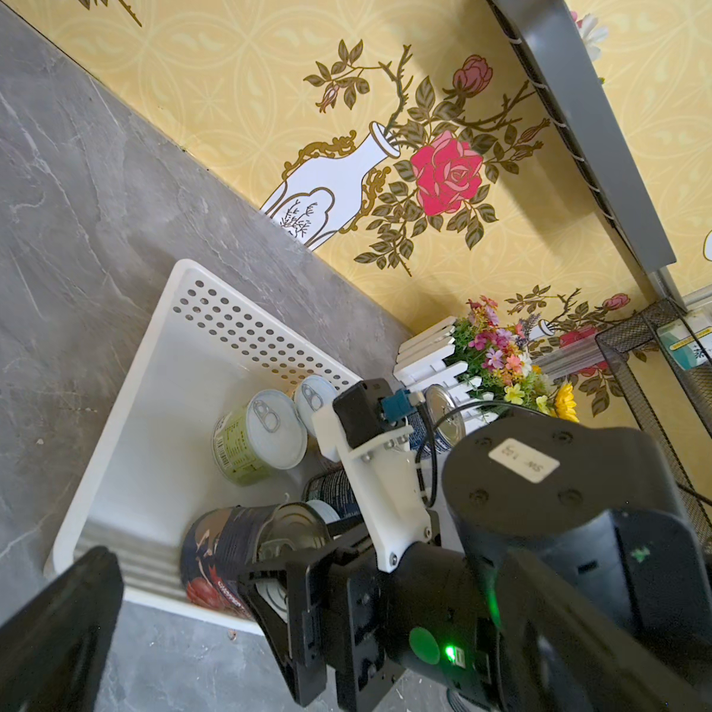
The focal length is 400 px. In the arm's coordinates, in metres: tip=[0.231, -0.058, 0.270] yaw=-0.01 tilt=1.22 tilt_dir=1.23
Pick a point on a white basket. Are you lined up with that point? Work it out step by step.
White basket: at (218, 352)
Going straight down, the gripper lands at: (24, 621)
Offset right in the picture: about 0.108 m
Offset up in the picture: about 0.247 m
Picture right, in the arm's axes = (cos(yaw), sin(yaw)) = (cos(-0.01), sin(-0.01)) = (1.000, -0.010)
Picture up, in the arm's axes = (-sin(yaw), cos(yaw)) = (0.010, 1.000)
Move = offset right * picture right + offset up * picture up = 0.108 * (1.000, -0.010) + 0.247 * (0.010, 1.000) = (0.110, 0.246) m
Target = tip + move = (0.231, -0.058) + (0.110, 0.246) = (0.341, 0.188) m
Distance to move = sqrt(0.110^2 + 0.246^2) = 0.269 m
Lined up (within 0.02 m)? 0.269 >= 0.02, so no
